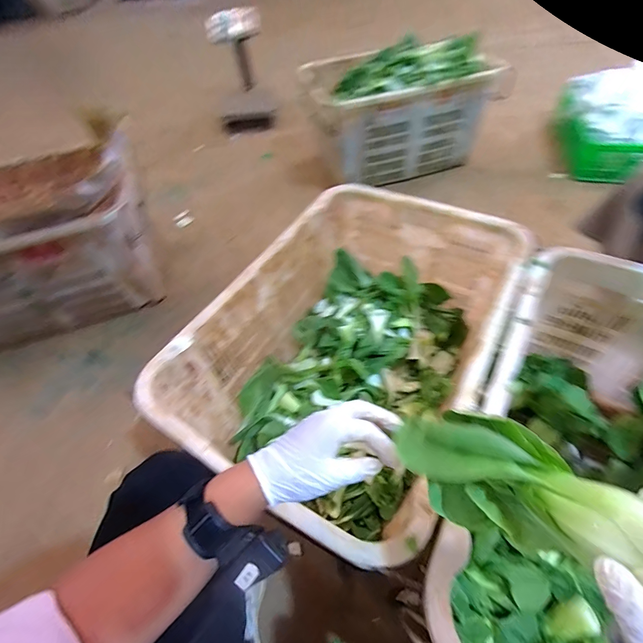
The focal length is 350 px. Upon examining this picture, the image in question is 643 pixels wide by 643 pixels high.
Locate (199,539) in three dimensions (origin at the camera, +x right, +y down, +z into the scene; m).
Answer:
(-0.104, 0.186, 0.298)

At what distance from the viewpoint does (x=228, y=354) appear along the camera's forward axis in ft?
2.318

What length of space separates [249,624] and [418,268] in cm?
79.7

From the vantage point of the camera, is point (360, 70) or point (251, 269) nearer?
point (251, 269)

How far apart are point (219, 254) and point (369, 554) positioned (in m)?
1.113

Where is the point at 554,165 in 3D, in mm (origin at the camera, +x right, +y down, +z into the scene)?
(911, -609, 1364)

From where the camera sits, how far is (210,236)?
4.370 ft

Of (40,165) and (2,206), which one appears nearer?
(40,165)

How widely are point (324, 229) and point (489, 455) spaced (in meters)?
0.660

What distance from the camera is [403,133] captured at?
127.2cm

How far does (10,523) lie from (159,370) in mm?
602

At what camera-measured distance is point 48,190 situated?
3.750 ft

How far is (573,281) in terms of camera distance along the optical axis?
0.650 meters

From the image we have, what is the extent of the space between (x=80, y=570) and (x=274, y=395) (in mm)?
550

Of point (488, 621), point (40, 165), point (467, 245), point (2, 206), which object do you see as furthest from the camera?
point (2, 206)

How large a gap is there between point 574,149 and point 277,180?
1270 mm

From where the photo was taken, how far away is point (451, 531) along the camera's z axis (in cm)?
39.1

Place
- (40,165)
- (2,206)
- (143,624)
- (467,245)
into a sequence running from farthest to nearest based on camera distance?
(2,206)
(40,165)
(467,245)
(143,624)

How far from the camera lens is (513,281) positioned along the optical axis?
2.002ft

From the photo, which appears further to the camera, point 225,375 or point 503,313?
point 225,375

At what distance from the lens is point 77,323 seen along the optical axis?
106.6 cm

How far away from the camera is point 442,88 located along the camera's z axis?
1203mm

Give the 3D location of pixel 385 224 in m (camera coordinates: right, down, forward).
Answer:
(0.158, -0.240, 0.861)
